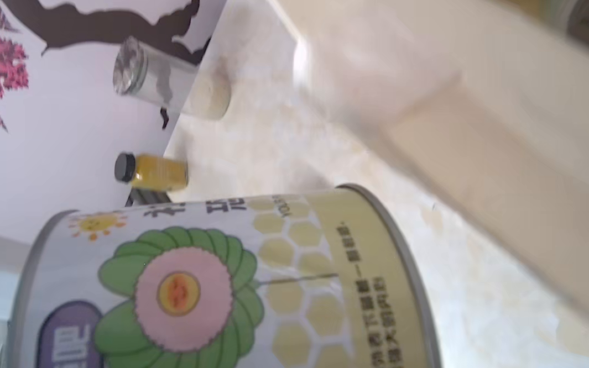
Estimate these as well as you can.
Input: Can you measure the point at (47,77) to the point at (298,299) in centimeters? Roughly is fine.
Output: Approximately 62 centimetres
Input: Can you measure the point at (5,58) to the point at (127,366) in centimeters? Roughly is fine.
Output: Approximately 60 centimetres
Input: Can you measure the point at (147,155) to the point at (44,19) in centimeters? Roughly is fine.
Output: Approximately 23 centimetres
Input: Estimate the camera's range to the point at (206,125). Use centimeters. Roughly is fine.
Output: Approximately 58 centimetres
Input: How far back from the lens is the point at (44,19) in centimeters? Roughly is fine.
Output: Approximately 49 centimetres
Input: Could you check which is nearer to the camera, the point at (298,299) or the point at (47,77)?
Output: The point at (298,299)
